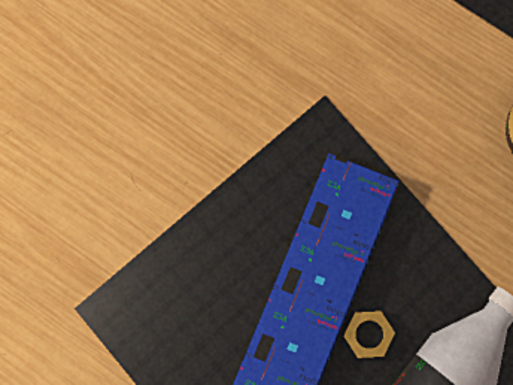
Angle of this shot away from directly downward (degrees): 10
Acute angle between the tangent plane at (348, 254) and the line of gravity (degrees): 90
